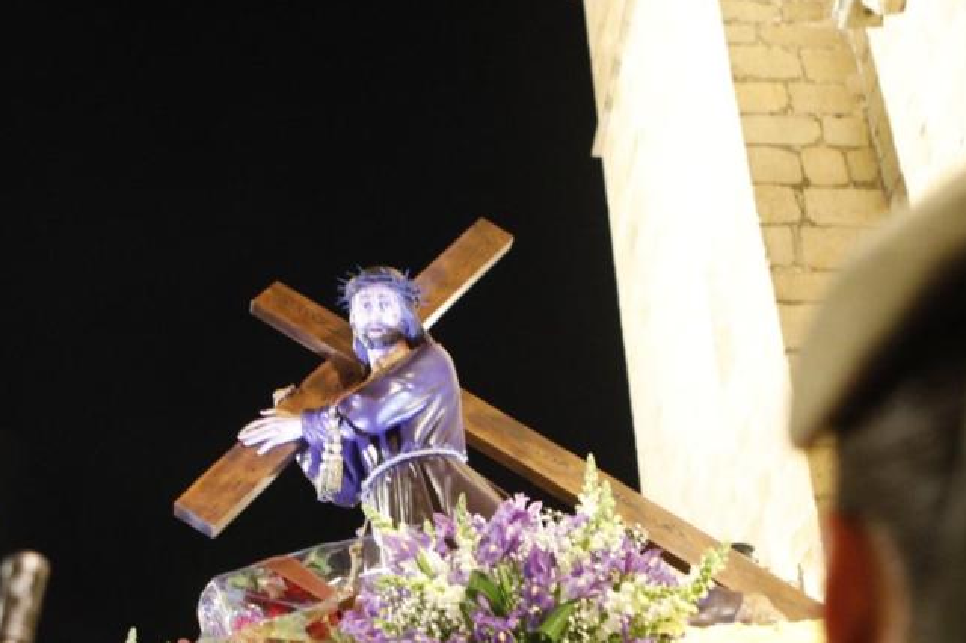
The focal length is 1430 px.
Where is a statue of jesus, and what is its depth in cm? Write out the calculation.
Position in the image: (385, 415)
Edge pixels: (369, 269), (397, 523)
Size in the image = √((397 - 369)² + (523 - 269)²) = 256 px
Actual size ≈ 75.1 cm
Distance = focal length · actual size / size in the image = 1430 · 75.1 / 256 = 419.5 cm
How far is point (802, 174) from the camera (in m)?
5.921
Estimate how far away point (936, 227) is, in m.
1.082
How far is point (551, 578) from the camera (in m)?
3.111
